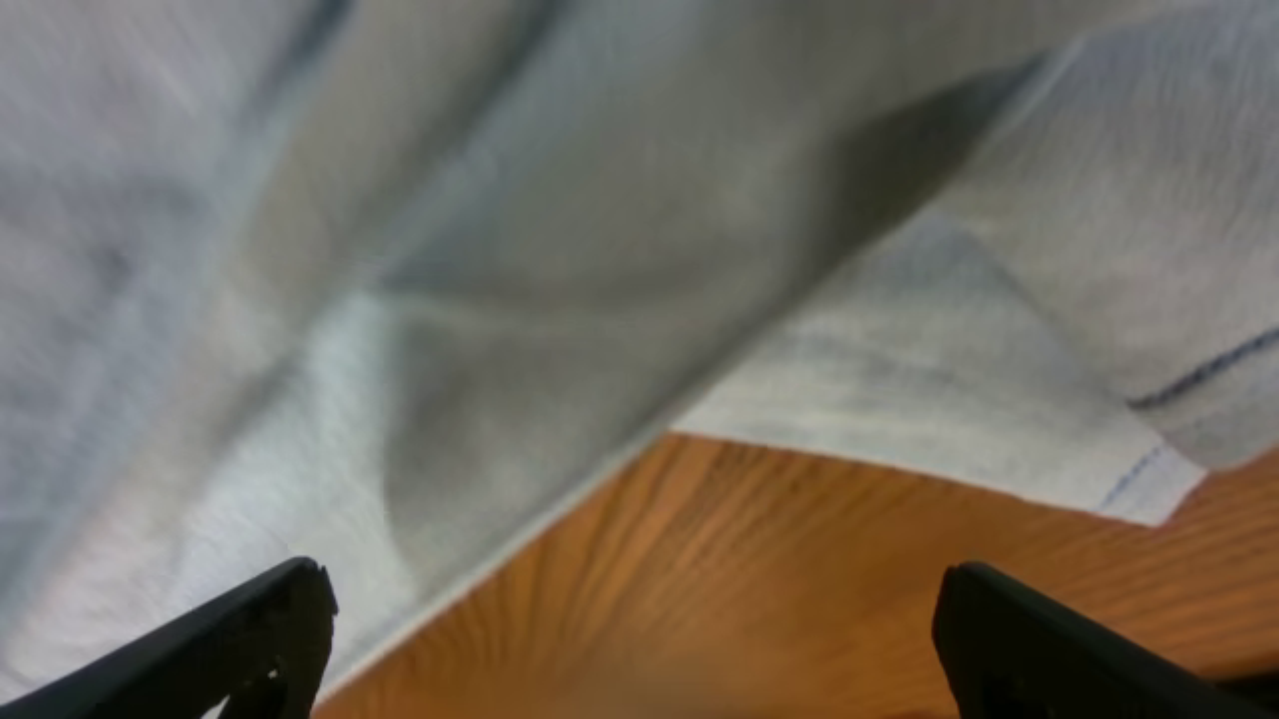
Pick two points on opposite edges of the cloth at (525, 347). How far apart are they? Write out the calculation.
Real span ≈ 30.6 cm
Endpoints: (88, 347), (1264, 347)
Span in pixels = 1264 − 88 = 1176 px
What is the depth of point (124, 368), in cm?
21.6
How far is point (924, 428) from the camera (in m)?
0.148
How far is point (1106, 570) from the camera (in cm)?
16.5
